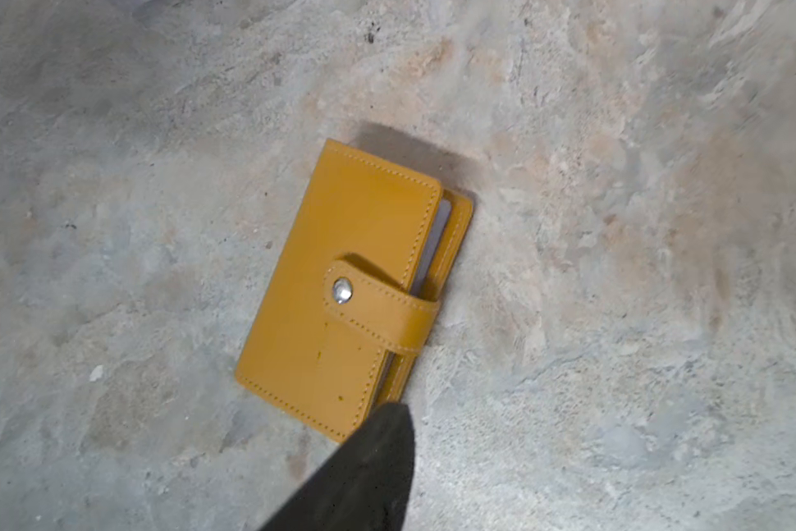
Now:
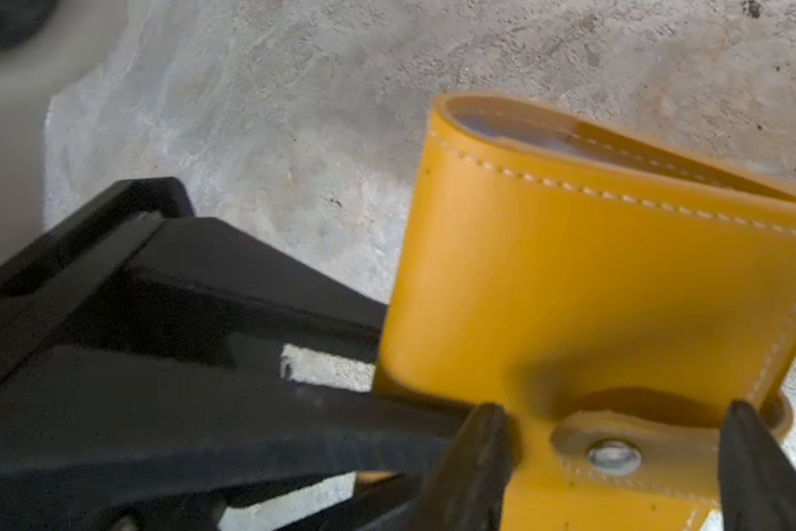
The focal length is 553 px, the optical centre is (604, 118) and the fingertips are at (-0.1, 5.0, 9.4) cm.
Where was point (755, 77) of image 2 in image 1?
[370, 77]
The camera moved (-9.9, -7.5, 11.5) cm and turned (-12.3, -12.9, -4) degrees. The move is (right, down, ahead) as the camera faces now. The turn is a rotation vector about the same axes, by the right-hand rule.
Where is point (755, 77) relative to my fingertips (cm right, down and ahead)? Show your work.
Match in image 1: (370, 77)
Lens distortion: small
With the camera's turn undone = (370, 77) rotated by (12.3, 12.9, 4) degrees = (507, -52)
Parallax in x = 507 - 755 = -248 px
Pixels from centre = 507 - 604 = -97 px
Depth = (focal length * move right - pixels from centre * move ahead) / parallax = (553 * (-9.9) - (-97) * 11.5) / (-248) = (-5474.7 - (-1115.5)) / (-248) = -4359.2 / (-248) = 17.6 cm
Right of the camera = (x - centre x) * depth / focal length = (755 - 604) * 17.6 / 553 = 4.8 cm
Down from the camera = (y - centre y) * depth / focal length = (77 - 118) * 17.6 / 553 = -1.3 cm
From the fingertips = (right, down, depth) - fingertips = (4.8, -1.3, 17.6) - (-0.1, 5.0, 9.4) = (4.9, -6.3, 8.2) cm
Would the fingertips close on that exact spot? no
